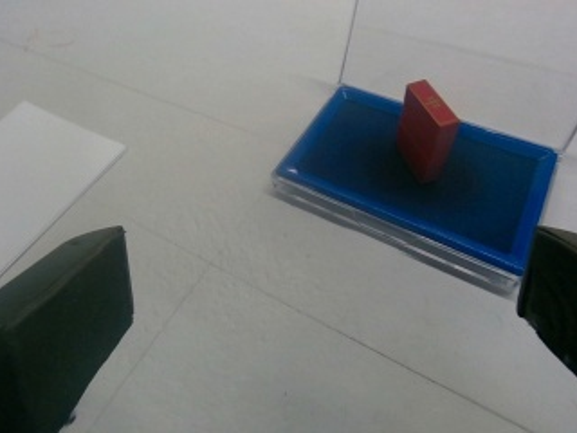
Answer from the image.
**Could you estimate how far the spot at pixel (163, 105) is from the camera?**
around 28.4 cm

**Could you estimate how far the blue case at (412, 224) is from the camera?**
around 19.5 cm

**Could you estimate how far the spot at pixel (363, 276) is from the camera?**
around 19.9 cm

**Could you estimate how far the spot at pixel (435, 363) is from the camera?**
around 17.3 cm

